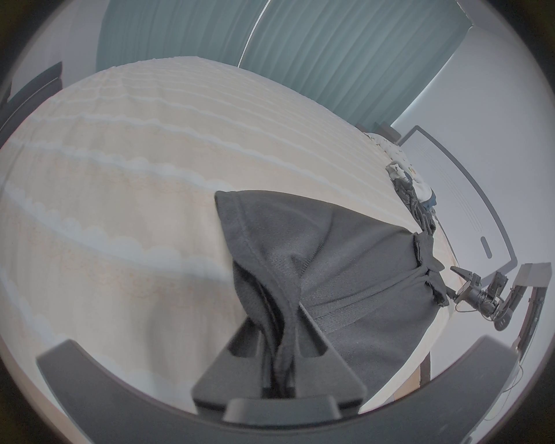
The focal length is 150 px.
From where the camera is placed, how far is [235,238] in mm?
109

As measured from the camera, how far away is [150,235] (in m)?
0.082

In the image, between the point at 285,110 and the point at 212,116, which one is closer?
the point at 212,116

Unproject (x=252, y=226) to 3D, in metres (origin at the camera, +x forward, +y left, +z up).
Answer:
(0.120, 0.020, -0.004)

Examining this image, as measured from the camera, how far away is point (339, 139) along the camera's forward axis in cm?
46.4

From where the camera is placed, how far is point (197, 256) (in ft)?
0.296

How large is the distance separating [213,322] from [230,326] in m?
0.011

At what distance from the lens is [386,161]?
775 millimetres

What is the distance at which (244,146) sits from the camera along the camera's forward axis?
18.3 cm

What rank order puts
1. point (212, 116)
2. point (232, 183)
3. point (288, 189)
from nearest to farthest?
point (232, 183)
point (288, 189)
point (212, 116)

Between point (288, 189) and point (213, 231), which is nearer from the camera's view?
point (213, 231)

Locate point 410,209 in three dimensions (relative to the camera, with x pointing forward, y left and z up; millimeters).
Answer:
(439, -494, 46)

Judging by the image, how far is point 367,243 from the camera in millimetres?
187

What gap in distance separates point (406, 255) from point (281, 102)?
559 mm

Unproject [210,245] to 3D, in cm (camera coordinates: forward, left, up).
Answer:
(9.8, 4.6, -1.6)

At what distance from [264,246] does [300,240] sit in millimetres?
36

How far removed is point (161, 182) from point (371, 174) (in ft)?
1.692

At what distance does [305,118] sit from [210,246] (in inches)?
19.32

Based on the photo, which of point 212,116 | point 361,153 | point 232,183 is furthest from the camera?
point 361,153

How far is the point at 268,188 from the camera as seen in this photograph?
158 millimetres

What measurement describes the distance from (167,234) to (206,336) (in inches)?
2.72

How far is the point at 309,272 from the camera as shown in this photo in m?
0.127

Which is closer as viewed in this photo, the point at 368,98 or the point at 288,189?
the point at 288,189
